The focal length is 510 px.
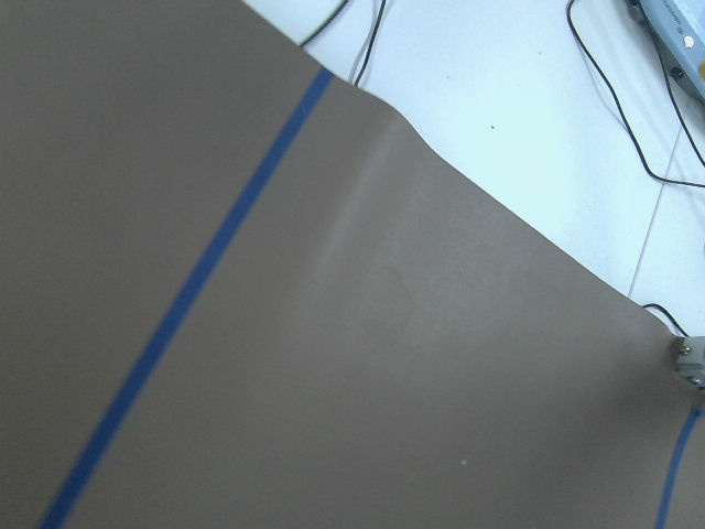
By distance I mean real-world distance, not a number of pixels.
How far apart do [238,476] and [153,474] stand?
4.5cm

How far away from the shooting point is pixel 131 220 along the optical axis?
0.28m

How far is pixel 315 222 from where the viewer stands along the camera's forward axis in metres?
0.32

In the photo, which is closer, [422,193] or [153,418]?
[153,418]

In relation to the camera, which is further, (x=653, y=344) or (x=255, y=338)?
(x=653, y=344)

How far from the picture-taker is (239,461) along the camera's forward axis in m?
0.29

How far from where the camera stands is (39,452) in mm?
254

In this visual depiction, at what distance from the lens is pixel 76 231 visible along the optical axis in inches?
10.67

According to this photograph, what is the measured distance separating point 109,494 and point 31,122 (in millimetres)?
198

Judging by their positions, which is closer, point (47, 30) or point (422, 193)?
point (47, 30)

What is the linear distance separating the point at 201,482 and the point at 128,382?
0.07 m

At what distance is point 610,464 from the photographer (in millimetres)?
392

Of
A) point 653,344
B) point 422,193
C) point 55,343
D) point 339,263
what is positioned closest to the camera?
point 55,343

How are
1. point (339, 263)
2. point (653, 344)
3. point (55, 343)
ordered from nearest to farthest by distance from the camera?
point (55, 343) → point (339, 263) → point (653, 344)

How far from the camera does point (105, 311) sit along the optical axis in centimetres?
27.3

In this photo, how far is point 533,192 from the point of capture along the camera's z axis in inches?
20.41

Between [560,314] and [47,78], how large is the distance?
371 millimetres

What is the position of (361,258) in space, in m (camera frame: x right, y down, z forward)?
(0.006, -0.005, 0.333)

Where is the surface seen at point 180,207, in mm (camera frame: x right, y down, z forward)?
(-98, -34, 292)

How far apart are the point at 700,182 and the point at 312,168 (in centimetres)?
53.8

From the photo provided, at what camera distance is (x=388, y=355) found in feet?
1.10

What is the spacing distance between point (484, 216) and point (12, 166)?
0.29 m

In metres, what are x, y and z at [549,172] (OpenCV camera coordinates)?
(0.204, -0.098, 0.530)
